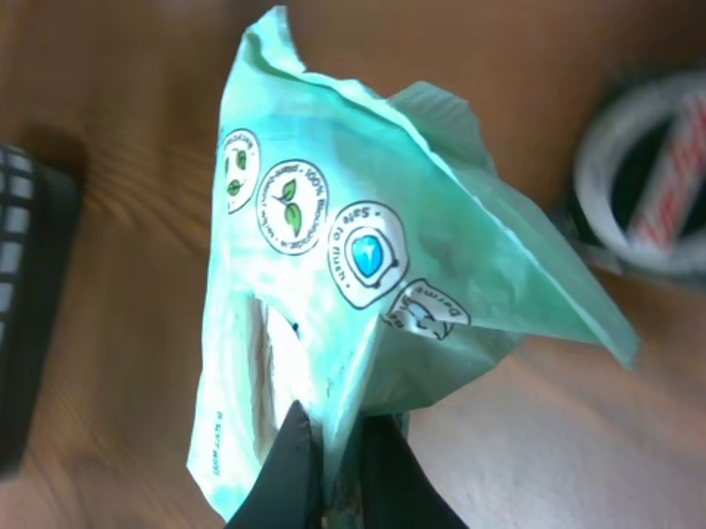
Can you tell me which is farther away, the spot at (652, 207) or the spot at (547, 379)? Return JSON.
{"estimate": "spot at (547, 379)"}

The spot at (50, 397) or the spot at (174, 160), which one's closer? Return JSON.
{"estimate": "spot at (174, 160)"}

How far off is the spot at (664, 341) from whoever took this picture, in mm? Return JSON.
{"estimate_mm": 168}

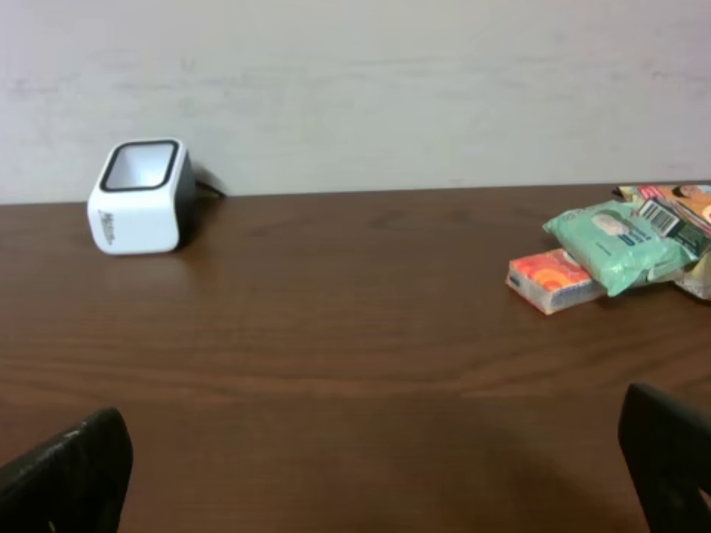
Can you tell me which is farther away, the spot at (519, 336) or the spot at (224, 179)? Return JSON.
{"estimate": "spot at (224, 179)"}

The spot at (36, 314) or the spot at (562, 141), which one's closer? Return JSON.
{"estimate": "spot at (36, 314)"}

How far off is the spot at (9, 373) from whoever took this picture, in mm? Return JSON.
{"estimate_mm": 360}

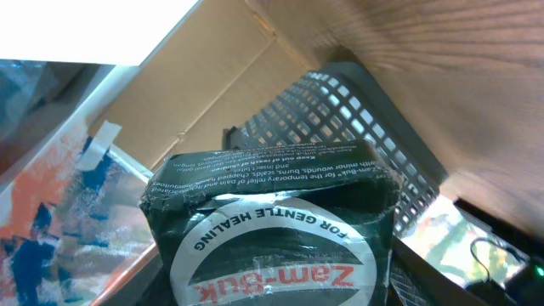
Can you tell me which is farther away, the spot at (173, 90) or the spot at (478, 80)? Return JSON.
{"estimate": "spot at (173, 90)"}

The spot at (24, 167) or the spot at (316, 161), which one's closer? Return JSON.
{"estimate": "spot at (316, 161)"}

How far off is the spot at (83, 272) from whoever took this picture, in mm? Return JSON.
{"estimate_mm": 927}

